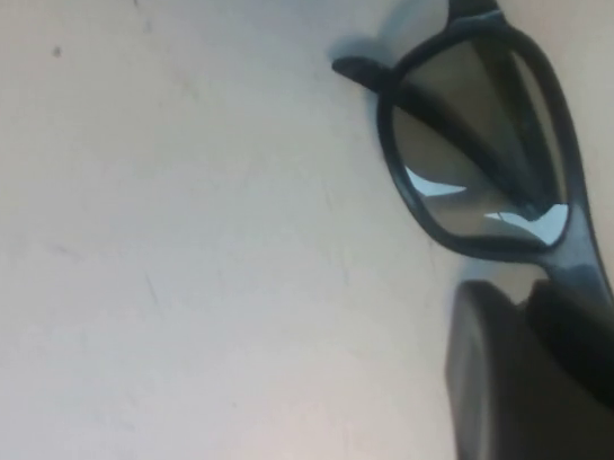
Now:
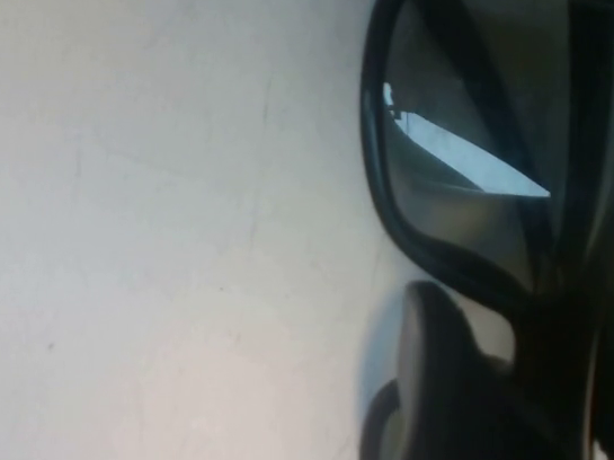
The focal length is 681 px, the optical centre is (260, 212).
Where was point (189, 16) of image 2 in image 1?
[255, 177]
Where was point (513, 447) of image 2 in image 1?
on the gripper
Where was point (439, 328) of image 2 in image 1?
on the gripper
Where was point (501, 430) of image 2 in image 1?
on the gripper
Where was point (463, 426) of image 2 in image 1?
on the gripper
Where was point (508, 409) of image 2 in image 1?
on the gripper
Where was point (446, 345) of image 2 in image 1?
on the gripper
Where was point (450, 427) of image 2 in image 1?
on the gripper
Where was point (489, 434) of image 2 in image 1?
on the gripper
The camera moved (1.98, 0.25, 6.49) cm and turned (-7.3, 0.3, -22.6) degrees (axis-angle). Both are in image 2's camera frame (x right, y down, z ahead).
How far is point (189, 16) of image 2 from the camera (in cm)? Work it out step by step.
In image 1: (255, 177)
Lens distortion: small
Without the rotation = (255, 177) rotated by (7.3, -0.3, 22.6) degrees = (283, 91)
Shift in x = 283 - 189 = 94 px
Pixels from centre = 283 - 260 = 23 px
Depth = (focal length × move right - pixels from centre × move ahead) / shift = (681 × 1.98 - 23 × 6.49) / 94 = (1348.38 - 149.27) / 94 = 1199.11 / 94 = 12.8 cm
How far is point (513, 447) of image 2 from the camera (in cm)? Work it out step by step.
In image 1: it moves with the camera, so can't triangulate
Depth by eye ≈ 6.9 cm
